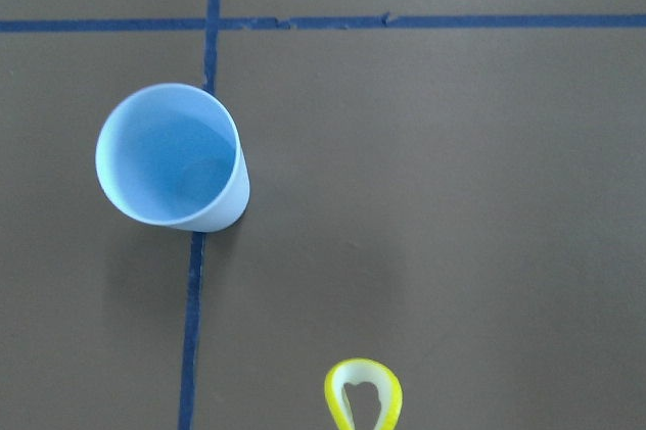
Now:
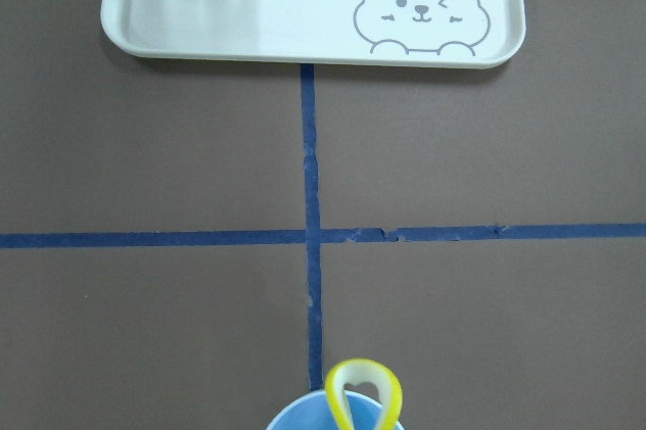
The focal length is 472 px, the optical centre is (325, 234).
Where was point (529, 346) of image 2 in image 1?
[406, 123]
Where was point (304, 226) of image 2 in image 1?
[204, 14]
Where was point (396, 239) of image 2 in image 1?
[288, 27]
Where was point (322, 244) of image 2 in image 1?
[220, 31]
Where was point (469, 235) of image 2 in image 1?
[358, 24]
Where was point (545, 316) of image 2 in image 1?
[424, 96]
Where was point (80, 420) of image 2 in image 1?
[0, 172]
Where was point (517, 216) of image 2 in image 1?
[406, 7]
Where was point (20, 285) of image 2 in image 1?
out of view
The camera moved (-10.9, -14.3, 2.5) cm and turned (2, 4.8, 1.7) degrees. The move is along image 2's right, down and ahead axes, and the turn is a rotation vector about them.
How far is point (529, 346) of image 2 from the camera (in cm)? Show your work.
Match in image 1: (406, 123)
Lens distortion: small
Corrected for the turn = (406, 123) rotated by (-2, -4.8, -1.7) degrees = (362, 140)
Parallax in y = 140 − 346 = -206 px
Pixels from centre = 140 − 234 = -94 px
Depth = (focal length × move down − pixels from centre × move ahead) ÷ parallax = (472 × (-14.3) − (-94) × 2.5) ÷ (-206) = (-6749.6 − (-235)) ÷ (-206) = -6514.6 ÷ (-206) = 31.6 cm
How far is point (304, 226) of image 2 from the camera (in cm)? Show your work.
Match in image 1: (204, 14)
Lens distortion: small
Corrected for the turn = (204, 14) rotated by (-2, -4.8, -1.7) degrees = (157, 33)
Parallax in y = 33 − 226 = -193 px
Pixels from centre = 33 − 234 = -201 px
Depth = (focal length × move down − pixels from centre × move ahead) ÷ parallax = (472 × (-14.3) − (-201) × 2.5) ÷ (-193) = (-6749.6 − (-502.5)) ÷ (-193) = -6247.1 ÷ (-193) = 32.4 cm
